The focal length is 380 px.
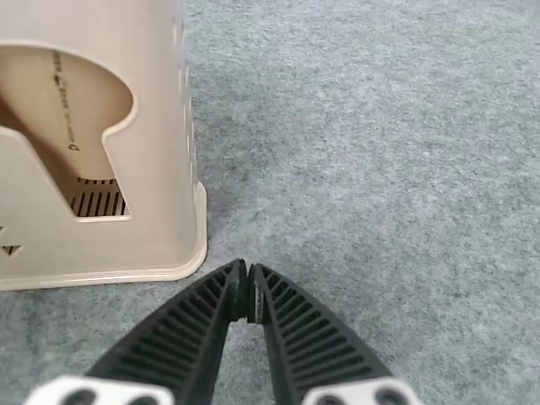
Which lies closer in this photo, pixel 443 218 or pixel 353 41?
pixel 443 218

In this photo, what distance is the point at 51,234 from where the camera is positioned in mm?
147

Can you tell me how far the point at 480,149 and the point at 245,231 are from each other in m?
0.155

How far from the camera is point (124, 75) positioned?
10.4 cm

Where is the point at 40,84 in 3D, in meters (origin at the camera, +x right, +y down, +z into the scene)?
(-0.062, -0.032, 0.106)

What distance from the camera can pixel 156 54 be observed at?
0.105 meters

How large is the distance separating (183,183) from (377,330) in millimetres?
108

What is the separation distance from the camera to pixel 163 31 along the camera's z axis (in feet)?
0.344

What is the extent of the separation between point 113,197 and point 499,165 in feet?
0.707

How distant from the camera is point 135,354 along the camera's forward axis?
86mm

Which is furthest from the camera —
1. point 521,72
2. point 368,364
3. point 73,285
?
point 521,72

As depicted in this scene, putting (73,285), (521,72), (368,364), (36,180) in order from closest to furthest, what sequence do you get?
(368,364), (36,180), (73,285), (521,72)

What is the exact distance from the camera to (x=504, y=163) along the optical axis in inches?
9.12

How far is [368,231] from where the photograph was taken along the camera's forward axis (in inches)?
7.95

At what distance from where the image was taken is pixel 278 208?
0.683 ft

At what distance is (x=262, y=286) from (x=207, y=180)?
11.2cm

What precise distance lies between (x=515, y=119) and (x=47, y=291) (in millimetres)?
290

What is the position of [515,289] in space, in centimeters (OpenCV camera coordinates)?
(12.0, 4.3, 18.6)

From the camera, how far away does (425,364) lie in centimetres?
16.6

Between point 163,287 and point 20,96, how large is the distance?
101 millimetres

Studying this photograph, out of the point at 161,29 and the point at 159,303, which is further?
the point at 159,303

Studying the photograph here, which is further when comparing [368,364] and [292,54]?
[292,54]

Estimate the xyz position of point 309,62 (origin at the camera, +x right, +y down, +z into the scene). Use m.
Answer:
(0.032, -0.100, 0.281)
